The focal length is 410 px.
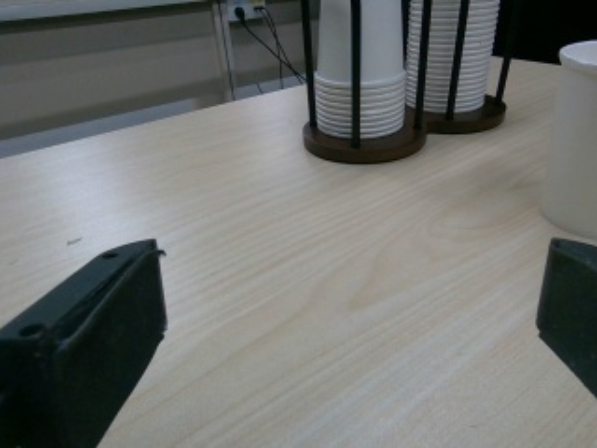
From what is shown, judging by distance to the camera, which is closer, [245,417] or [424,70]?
[245,417]

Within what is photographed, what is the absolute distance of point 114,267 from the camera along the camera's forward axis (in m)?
0.077

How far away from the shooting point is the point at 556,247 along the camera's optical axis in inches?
3.22

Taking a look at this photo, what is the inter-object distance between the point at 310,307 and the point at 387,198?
0.111m

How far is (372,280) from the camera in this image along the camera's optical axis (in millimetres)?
201

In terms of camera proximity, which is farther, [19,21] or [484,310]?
[19,21]

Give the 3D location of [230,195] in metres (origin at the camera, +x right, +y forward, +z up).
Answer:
(-0.047, 0.287, 0.020)

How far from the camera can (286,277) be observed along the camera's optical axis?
0.685ft

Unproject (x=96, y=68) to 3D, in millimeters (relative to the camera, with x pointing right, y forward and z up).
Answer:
(-717, 1468, 554)

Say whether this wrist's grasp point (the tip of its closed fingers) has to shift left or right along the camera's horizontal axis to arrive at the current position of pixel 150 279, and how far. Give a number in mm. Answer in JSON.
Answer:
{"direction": "left", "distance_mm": 46}

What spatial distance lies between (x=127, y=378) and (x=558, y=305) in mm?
87

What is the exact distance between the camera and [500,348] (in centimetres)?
16.0

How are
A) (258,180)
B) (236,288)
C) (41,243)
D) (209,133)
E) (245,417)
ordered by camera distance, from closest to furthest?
(245,417), (236,288), (41,243), (258,180), (209,133)

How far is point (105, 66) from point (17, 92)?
0.950 feet

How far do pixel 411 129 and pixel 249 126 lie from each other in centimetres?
16.4

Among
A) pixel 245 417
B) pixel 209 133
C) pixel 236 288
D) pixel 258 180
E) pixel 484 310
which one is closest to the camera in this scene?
pixel 245 417

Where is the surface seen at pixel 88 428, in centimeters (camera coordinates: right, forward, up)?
(-3.3, 6.5, -3.2)

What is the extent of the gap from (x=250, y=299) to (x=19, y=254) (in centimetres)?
14.8

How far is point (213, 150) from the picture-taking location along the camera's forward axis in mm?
361

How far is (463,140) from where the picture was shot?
0.342 m

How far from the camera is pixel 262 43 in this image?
166.1 centimetres

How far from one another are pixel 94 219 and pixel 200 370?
0.156m

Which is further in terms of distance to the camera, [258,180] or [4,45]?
[4,45]

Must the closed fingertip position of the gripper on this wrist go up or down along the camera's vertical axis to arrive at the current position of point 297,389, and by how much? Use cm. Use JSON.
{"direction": "down", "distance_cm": 5.5}

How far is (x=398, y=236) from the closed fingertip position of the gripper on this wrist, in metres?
0.125

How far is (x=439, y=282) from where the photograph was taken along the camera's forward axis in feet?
0.644

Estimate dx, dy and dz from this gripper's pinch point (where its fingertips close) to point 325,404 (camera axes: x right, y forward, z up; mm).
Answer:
(-5, 34, -58)
